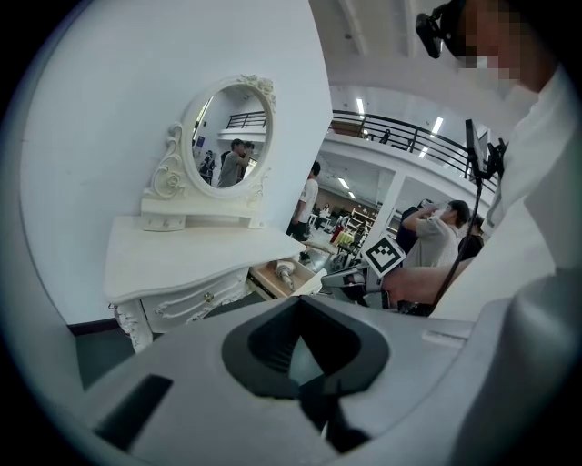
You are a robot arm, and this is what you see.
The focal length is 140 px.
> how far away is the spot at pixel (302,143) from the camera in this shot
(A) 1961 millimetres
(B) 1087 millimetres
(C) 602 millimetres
B
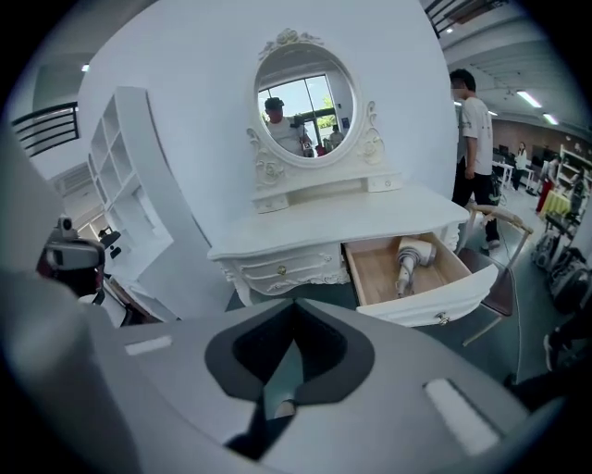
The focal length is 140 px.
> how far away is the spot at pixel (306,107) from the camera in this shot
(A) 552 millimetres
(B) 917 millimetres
A
